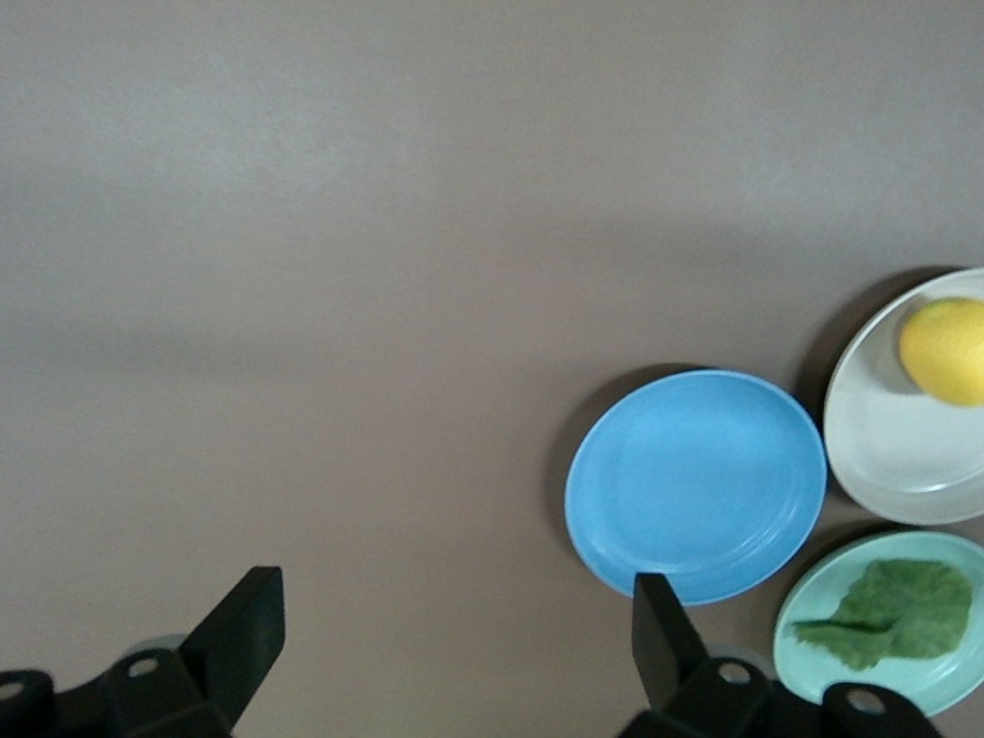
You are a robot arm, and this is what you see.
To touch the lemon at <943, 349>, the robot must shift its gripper 30.2 cm right, 5.9 cm up and 22.8 cm forward.
